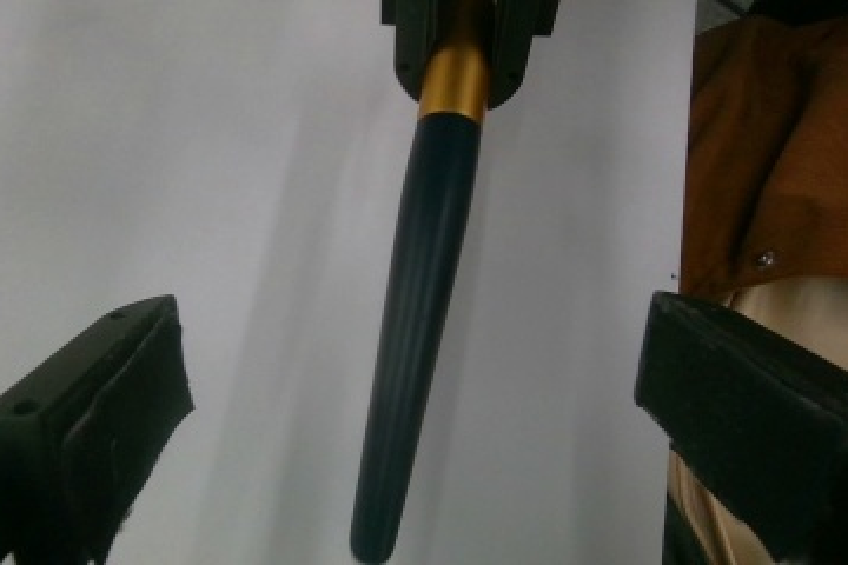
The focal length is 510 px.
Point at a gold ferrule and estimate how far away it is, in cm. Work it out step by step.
Pixel: (455, 78)
Endpoints: (432, 56), (486, 62)
Size in the image = sqrt((486 - 432)^2 + (62 - 56)^2) = 54 px
True size: about 1.4 cm
Depth = focal length * true size / size in the image = 510 * 1.4 / 54 = 13.2 cm
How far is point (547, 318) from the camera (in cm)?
18.2
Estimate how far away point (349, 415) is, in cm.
17.0
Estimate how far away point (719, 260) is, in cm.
25.2
